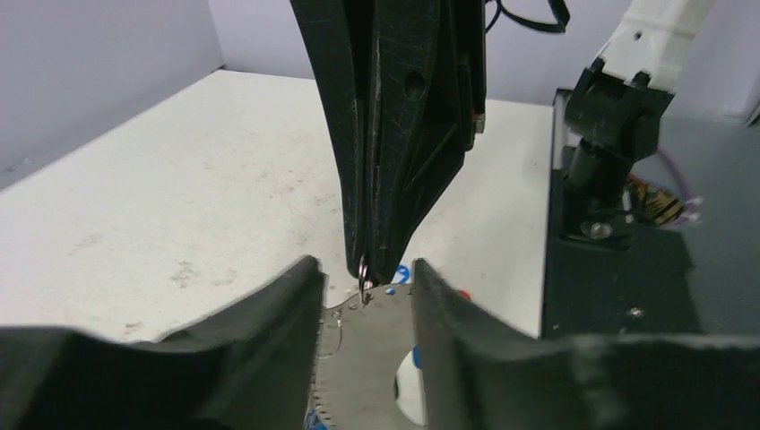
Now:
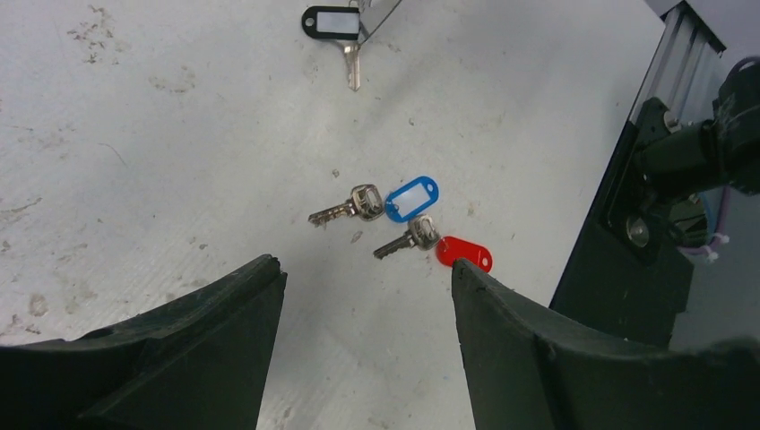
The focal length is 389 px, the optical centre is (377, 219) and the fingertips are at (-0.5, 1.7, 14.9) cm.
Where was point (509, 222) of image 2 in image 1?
[475, 268]
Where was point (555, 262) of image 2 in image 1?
[530, 280]
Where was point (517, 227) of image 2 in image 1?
[483, 268]
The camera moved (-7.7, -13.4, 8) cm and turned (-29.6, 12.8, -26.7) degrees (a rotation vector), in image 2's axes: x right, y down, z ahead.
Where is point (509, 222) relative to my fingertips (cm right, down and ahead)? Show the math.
Match in image 1: (475, 268)
Lens distortion: small
Corrected for the turn = (475, 268) rotated by (29.6, -12.8, 26.7) degrees = (405, 88)
Disparity in y = 88 − 222 = -134 px
Pixels from centre = 88 − 219 = -131 px
Depth = (focal length × move down − pixels from centre × move ahead) / disparity = (389 × (-13.4) − (-131) × 8) / (-134) = (-5212.6 − (-1048)) / (-134) = -4164.6 / (-134) = 31.1 cm
Right of the camera = (x − centre x) × depth / focal length = (509 − 377) × 31.1 / 389 = 10.6 cm
Down from the camera = (y − centre y) × depth / focal length = (222 − 219) × 31.1 / 389 = 0.2 cm
Offset = (right, down, depth) − fingertips = (10.6, 0.2, 31.1) − (-0.5, 1.7, 14.9) = (11.1, -1.5, 16.2) cm
Between the fingers? no
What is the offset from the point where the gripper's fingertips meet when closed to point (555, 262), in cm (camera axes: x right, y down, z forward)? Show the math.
Match in image 1: (530, 280)
Lens distortion: small
Corrected for the turn = (530, 280) rotated by (29.6, -12.8, 26.7) degrees = (444, 123)
Disparity in y = 123 − 262 = -139 px
Pixels from centre = 123 − 219 = -96 px
Depth = (focal length × move down − pixels from centre × move ahead) / disparity = (389 × (-13.4) − (-96) × 8) / (-139) = (-5212.6 − (-768)) / (-139) = -4444.6 / (-139) = 32.0 cm
Right of the camera = (x − centre x) × depth / focal length = (555 − 377) × 32.0 / 389 = 14.6 cm
Down from the camera = (y − centre y) × depth / focal length = (262 − 219) × 32.0 / 389 = 3.5 cm
Offset = (right, down, depth) − fingertips = (14.6, 3.5, 32.0) − (-0.5, 1.7, 14.9) = (15.1, 1.8, 17.1) cm
Between the fingers? no
